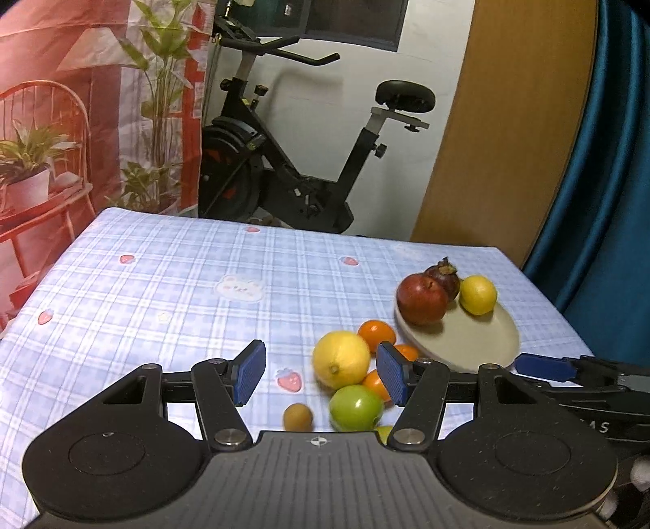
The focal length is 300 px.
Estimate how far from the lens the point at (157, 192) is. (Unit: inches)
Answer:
38.2
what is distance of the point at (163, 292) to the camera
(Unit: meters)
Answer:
0.354
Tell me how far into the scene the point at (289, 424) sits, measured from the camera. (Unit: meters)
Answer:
0.232
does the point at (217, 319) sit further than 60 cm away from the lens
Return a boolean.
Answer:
False
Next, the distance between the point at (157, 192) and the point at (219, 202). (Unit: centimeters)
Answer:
35.8
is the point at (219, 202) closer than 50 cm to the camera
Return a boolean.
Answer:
False
